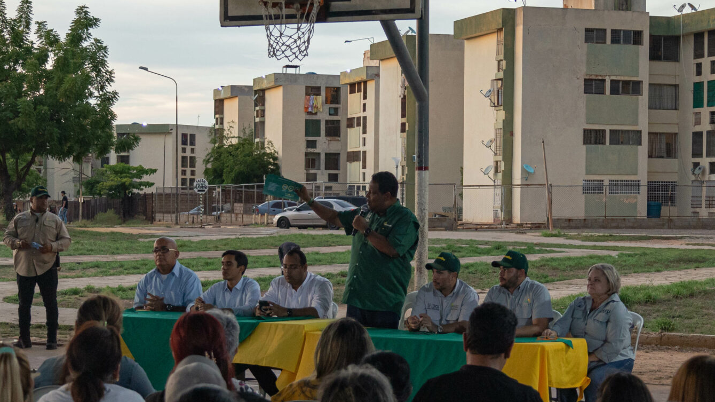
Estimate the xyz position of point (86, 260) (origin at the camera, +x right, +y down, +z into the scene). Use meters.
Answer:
(-6.89, 1.51, 26.95)

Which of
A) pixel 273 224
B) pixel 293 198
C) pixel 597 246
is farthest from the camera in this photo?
pixel 273 224

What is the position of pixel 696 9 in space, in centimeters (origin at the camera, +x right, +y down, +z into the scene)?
(1982, -1118, 6169)

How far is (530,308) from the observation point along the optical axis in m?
8.04

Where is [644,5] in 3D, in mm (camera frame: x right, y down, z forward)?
(16420, -11176, 60385)

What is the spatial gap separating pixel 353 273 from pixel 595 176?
168ft

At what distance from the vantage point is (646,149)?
2365 inches

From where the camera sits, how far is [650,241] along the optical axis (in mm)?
39490

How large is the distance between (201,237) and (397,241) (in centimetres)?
3214

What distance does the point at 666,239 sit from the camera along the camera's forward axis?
136 ft

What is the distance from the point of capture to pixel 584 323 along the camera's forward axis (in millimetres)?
8015

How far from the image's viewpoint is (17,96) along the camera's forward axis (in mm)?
41714

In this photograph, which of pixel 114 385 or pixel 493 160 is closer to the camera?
pixel 114 385

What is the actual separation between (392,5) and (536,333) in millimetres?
4081

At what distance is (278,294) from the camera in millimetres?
9213

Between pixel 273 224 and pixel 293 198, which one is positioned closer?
pixel 293 198

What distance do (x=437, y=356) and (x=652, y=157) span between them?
2228 inches

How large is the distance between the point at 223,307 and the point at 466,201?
53.0m

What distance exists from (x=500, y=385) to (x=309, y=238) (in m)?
35.3

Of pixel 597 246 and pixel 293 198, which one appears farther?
pixel 597 246

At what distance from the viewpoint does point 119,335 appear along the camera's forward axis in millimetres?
5535

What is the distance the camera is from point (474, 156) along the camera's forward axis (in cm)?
6193

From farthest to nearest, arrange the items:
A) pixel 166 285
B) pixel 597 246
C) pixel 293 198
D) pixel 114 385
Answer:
pixel 597 246 > pixel 166 285 > pixel 293 198 > pixel 114 385
